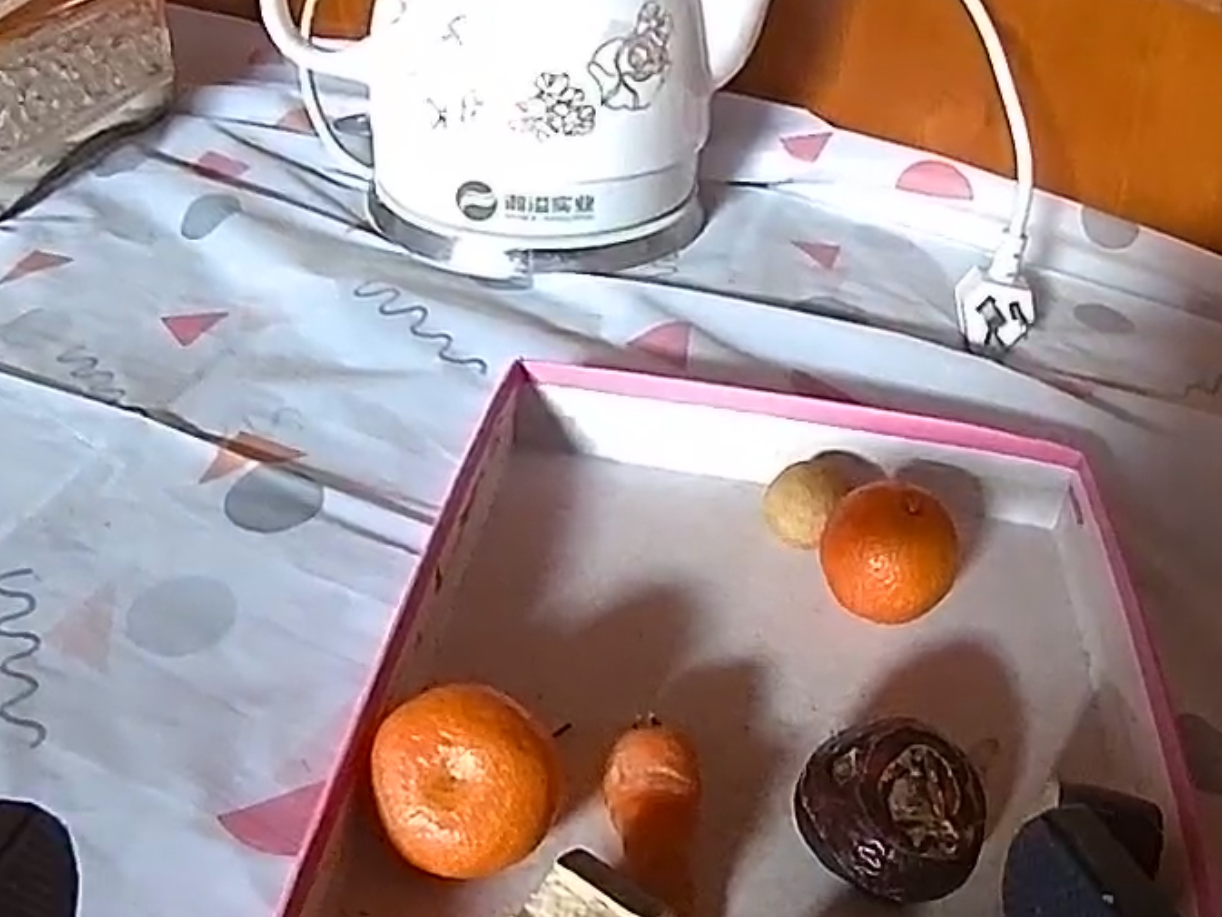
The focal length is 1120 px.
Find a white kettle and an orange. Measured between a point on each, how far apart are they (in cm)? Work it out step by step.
White kettle: pixel (542, 62), depth ≈ 40.7 cm
Orange: pixel (460, 758), depth ≈ 21.6 cm
Difference across the image ≈ 21.5 cm
Depth difference = 40.7 − 21.6 = 19.1 cm
Straight-line distance = √(difference across the image² + depth difference²) = √(21.5² + 19.1²) = 28.8 cm
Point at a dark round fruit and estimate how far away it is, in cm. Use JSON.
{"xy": [894, 816], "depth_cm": 22.2}
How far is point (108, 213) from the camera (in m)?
0.494
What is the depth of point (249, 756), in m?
0.256
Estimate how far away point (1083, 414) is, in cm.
37.0
